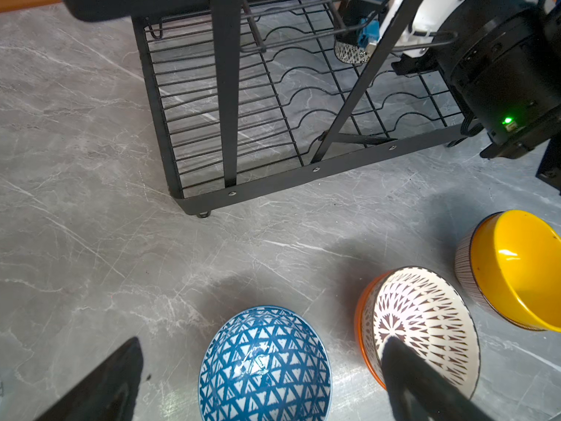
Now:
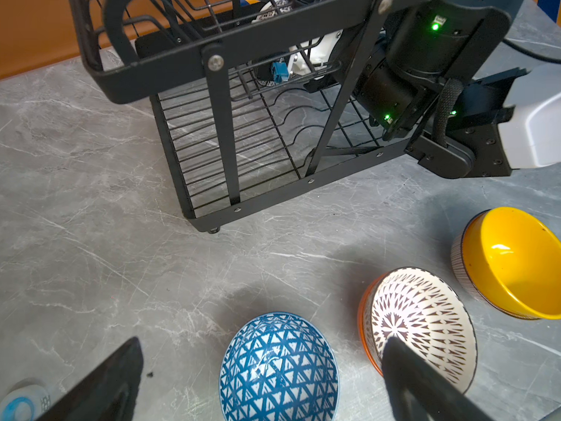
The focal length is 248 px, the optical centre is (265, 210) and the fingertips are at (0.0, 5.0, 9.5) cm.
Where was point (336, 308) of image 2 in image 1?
[330, 305]
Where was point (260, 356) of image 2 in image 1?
[245, 352]
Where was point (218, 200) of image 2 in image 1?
[211, 181]
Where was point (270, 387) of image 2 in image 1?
[254, 386]
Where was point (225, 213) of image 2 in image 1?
[217, 195]
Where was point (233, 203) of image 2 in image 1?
[228, 186]
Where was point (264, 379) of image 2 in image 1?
[248, 377]
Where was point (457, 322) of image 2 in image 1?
[460, 328]
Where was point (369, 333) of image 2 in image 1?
[369, 335]
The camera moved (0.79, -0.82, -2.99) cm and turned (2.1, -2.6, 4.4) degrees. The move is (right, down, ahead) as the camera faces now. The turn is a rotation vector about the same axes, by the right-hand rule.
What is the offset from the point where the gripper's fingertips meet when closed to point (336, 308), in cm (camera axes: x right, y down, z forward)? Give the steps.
Same point in image 1: (330, 305)
Lens distortion: small, but non-square pixels can throw off triangulation
Depth by eye ≈ 31.2 cm
Right of the camera ≈ 8.9 cm
Down from the camera ≈ 11.6 cm
From the fingertips = (right, down, depth) − fingertips = (8.9, 11.6, 31.2) − (0.0, 5.0, 9.5) = (8.9, 6.6, 21.7) cm
Between the fingers? no
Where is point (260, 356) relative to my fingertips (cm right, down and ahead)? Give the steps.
Same point in image 1: (245, 352)
Lens distortion: small
With the camera's turn undone = (245, 352) rotated by (-2.1, 2.6, -4.4) degrees = (267, 365)
Disparity in y = 365 − 356 = 9 px, too small to triangulate
Depth by eye ≈ 28.4 cm
Right of the camera ≈ -0.6 cm
Down from the camera ≈ 15.7 cm
From the fingertips = (right, down, depth) − fingertips = (-0.6, 15.7, 28.4) − (0.0, 5.0, 9.5) = (-0.6, 10.7, 18.9) cm
Between the fingers? no
